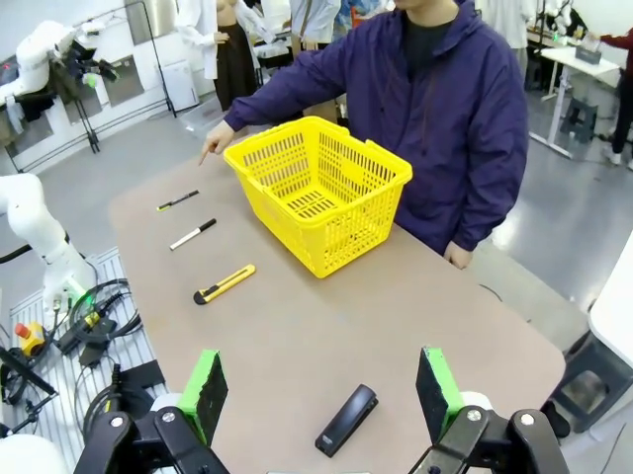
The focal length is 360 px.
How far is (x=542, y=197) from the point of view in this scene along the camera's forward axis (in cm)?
225.8

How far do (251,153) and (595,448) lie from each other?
1778mm

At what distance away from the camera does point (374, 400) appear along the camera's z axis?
49.8 cm

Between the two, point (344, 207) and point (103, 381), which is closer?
point (344, 207)

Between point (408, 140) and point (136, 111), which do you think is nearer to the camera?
point (408, 140)

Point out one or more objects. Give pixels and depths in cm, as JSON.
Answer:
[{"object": "black stapler", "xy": [346, 420], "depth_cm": 47.3}]

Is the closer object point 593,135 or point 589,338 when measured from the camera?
point 589,338

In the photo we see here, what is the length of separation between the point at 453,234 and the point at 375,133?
312 millimetres

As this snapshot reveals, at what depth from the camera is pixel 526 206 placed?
86.56 inches

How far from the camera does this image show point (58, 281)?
84.5cm

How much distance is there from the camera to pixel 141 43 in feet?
11.066

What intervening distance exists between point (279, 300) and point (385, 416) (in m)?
0.303

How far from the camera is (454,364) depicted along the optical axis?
0.559m

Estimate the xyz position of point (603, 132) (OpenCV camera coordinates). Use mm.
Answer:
(3112, -1223, 2857)

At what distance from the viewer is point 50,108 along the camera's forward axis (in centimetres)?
316.8

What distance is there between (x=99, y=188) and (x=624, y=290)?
364.3 cm

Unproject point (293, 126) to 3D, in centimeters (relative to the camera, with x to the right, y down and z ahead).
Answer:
(-5.7, -28.6, 83.3)

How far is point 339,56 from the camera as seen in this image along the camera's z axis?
2.688 feet
